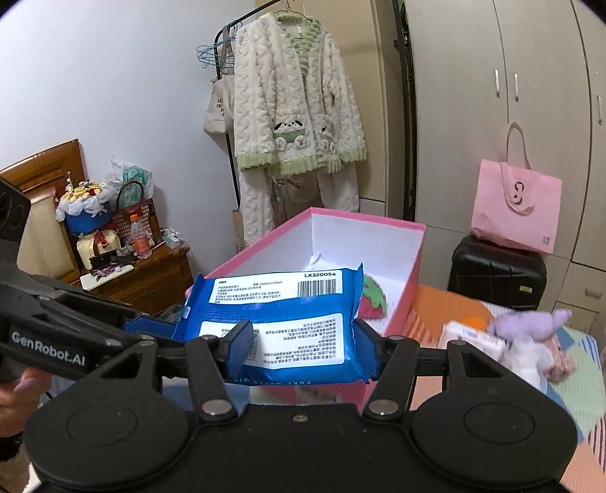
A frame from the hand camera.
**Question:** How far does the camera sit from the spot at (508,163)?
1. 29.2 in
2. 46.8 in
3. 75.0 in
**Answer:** 1. 29.2 in

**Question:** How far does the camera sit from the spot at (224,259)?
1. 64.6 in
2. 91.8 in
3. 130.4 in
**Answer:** 1. 64.6 in

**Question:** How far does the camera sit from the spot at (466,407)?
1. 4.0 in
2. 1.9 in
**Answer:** 2. 1.9 in

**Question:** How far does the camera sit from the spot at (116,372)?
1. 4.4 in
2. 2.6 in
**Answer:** 2. 2.6 in

